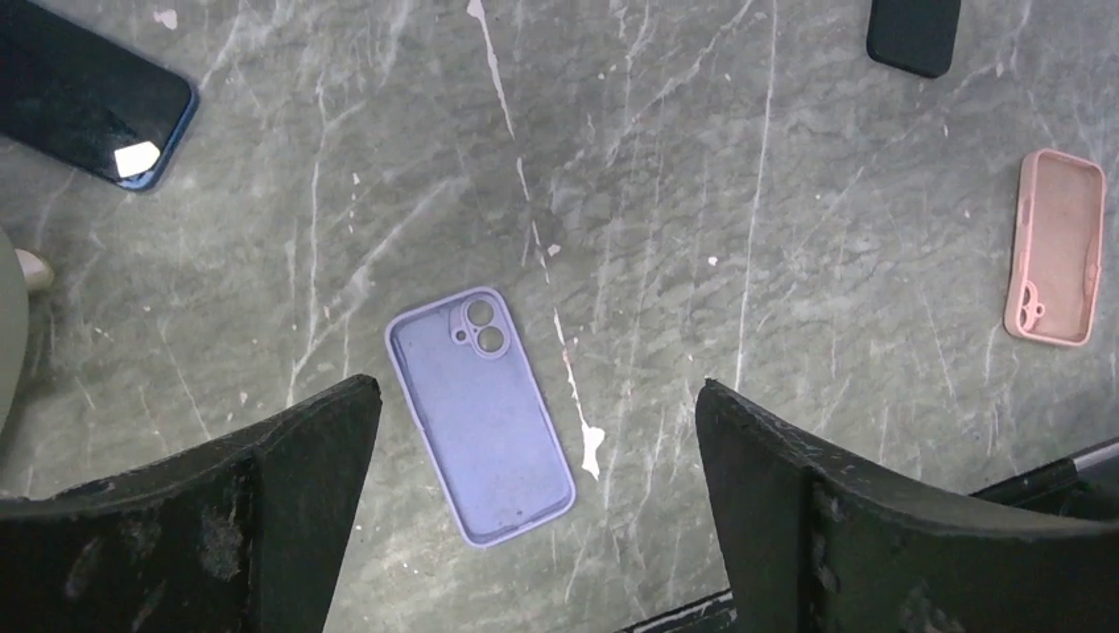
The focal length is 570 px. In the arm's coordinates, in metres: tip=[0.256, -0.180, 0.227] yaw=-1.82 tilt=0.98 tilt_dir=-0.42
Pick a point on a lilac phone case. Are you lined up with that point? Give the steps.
Lilac phone case: pixel (471, 394)
Spot straight below the gripper: (466, 370)
Gap right in the image ≈ 0.004 m
Gap up in the image ≈ -0.016 m
Image right, in the arm's axes = (cos(yaw), sin(yaw)) = (cos(-1.82), sin(-1.82)) = (-0.247, -0.969)
Image up, in the arm's axes = (-sin(yaw), cos(yaw)) = (0.969, -0.247)
Move = gap right × image right + gap up × image up = 0.004 × (-0.247, -0.969) + (-0.016) × (0.969, -0.247) = (-0.016, 0.000) m
Goal = tip + move = (0.256, -0.180) + (-0.016, 0.000) = (0.240, -0.180) m
Distance to move = √((-0.016)² + 0.000²) = 0.016 m
Lined up (within 0.02 m)? 0.016 < 0.02, so yes
